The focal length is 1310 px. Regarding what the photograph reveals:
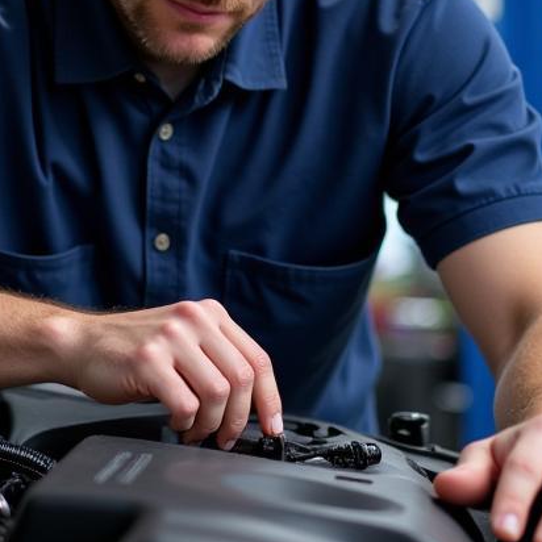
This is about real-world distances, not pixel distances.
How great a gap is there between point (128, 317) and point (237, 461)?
242mm

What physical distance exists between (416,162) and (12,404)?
0.56 metres

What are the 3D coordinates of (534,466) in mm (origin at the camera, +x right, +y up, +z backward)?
(166, -123, -858)

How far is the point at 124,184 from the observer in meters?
1.53

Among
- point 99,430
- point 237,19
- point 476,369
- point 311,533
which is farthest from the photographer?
point 476,369

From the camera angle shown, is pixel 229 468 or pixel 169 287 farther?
pixel 169 287

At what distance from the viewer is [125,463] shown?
2.69 feet

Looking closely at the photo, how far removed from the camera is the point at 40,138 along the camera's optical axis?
1.53m

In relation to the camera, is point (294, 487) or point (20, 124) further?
point (20, 124)

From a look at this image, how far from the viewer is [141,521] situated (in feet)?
2.23

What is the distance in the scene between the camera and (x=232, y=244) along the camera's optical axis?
61.1 inches

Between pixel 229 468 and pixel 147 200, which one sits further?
pixel 147 200

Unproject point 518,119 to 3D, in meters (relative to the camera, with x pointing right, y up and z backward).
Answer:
(0.29, 0.18, -1.56)

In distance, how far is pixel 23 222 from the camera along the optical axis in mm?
1545

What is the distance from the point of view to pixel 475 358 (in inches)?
125

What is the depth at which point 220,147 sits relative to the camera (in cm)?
156

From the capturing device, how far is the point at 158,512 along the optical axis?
2.22ft

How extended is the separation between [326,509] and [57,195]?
864 mm

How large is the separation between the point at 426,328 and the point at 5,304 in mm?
4630

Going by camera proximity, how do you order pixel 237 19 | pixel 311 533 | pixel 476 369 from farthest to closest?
pixel 476 369 > pixel 237 19 > pixel 311 533

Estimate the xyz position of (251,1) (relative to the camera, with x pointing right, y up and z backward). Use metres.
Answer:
(-0.02, 0.29, -1.39)

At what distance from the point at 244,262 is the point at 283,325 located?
9 cm

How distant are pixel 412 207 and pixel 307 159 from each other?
135 millimetres
